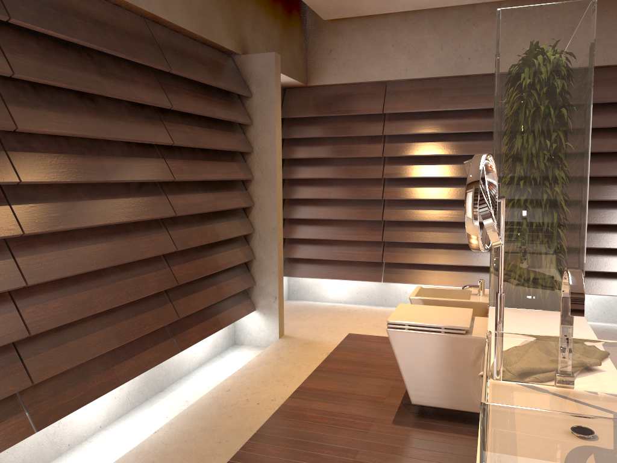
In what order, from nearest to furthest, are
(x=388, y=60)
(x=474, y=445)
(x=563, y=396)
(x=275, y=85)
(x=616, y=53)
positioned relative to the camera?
(x=563, y=396) → (x=474, y=445) → (x=275, y=85) → (x=616, y=53) → (x=388, y=60)

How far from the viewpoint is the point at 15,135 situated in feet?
6.63

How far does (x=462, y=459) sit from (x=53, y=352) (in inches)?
67.4

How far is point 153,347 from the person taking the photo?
2785 mm

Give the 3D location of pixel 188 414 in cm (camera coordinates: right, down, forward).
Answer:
(-59, 90, 262)

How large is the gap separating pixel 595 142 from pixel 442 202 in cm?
126

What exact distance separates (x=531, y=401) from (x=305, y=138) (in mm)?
4194

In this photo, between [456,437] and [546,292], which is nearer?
[546,292]

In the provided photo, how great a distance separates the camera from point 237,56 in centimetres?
373

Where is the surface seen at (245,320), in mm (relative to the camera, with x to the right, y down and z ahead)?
(-461, 651, 3912)

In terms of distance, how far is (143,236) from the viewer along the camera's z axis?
2.69 m

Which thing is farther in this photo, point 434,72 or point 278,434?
point 434,72

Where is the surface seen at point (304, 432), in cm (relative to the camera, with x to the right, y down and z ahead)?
(-2, 91, 242)

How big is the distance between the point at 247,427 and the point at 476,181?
6.36 ft

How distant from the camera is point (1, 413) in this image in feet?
6.40

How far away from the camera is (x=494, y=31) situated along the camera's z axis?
14.5ft

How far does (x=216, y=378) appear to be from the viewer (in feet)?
10.7

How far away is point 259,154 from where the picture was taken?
12.3ft

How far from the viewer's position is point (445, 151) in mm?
4568

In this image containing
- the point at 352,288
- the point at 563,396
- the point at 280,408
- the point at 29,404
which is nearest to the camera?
the point at 563,396

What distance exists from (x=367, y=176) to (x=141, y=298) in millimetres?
2619

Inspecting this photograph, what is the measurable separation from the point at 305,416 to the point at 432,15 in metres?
3.53

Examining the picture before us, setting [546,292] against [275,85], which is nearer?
[546,292]
